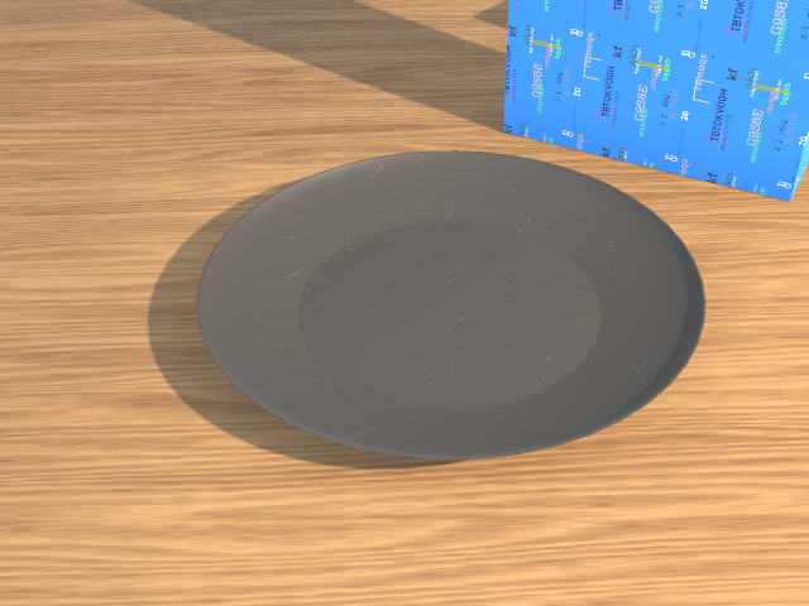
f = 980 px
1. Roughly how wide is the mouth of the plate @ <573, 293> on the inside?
25.3 cm
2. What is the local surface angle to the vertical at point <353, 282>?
90°
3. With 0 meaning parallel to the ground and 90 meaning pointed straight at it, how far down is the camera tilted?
38°
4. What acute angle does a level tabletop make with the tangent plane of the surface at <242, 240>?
29°
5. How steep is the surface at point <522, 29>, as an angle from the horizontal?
90°
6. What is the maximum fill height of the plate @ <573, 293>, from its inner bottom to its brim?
2.0 cm
